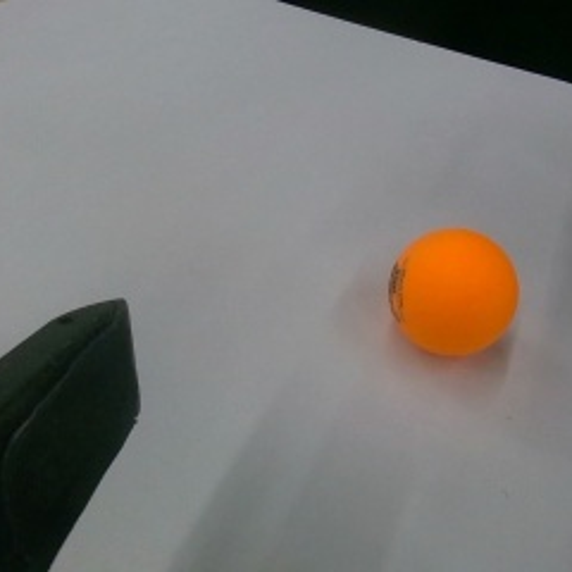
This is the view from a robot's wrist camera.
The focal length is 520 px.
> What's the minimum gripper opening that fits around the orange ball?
About 3.8 centimetres.
